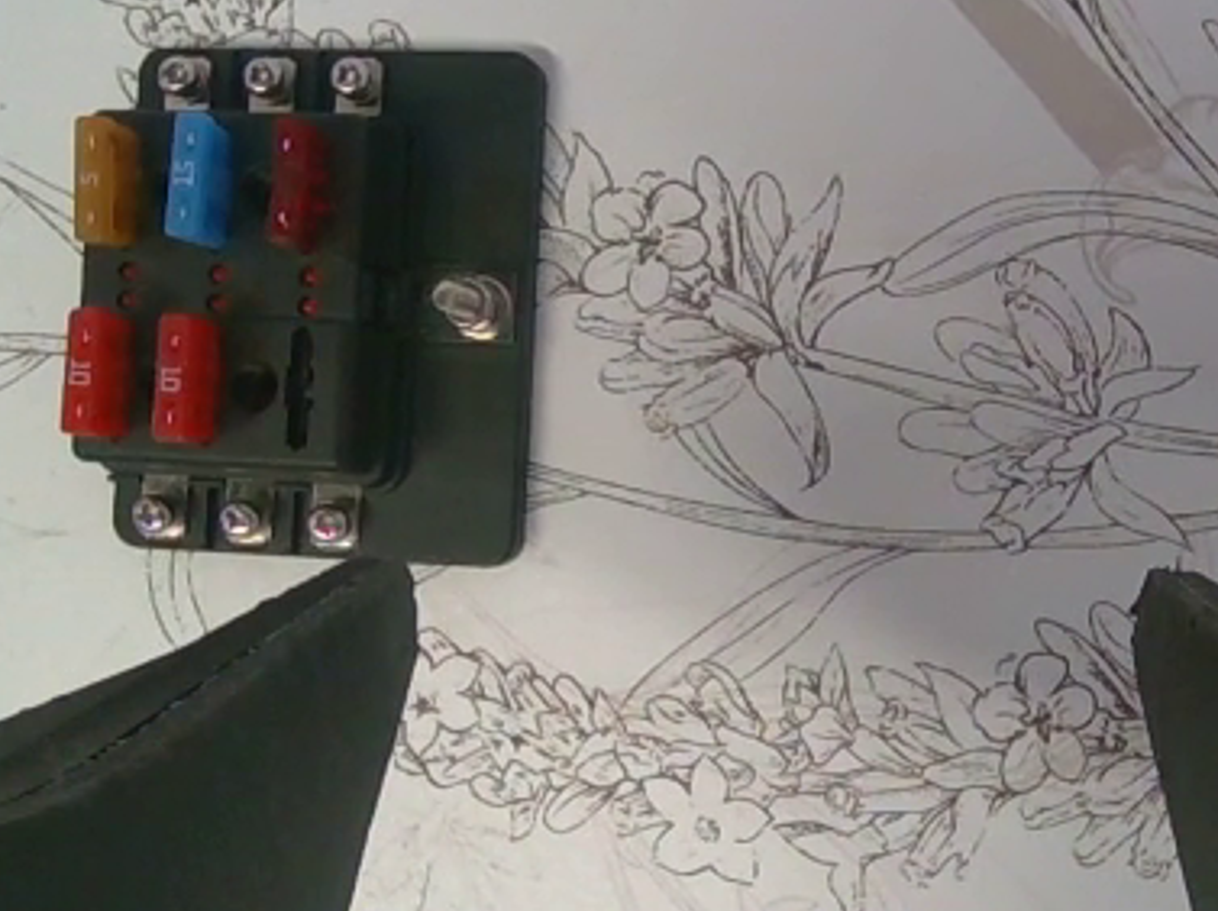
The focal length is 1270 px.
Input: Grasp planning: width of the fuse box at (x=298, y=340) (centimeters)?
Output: 7.1 centimetres
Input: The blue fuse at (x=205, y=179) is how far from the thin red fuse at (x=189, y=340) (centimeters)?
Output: 2.5 centimetres
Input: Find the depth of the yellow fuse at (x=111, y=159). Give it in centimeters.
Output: 19.1 centimetres
